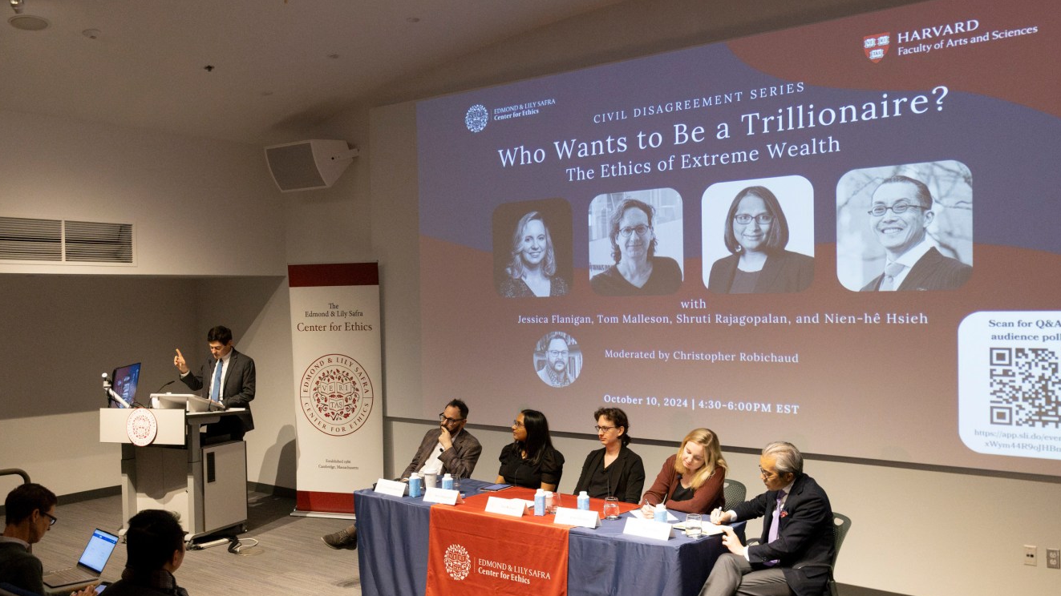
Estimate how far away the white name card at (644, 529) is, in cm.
388.9
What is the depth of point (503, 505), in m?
4.305
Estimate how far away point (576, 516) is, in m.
4.070
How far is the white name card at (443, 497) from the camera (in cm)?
457.8
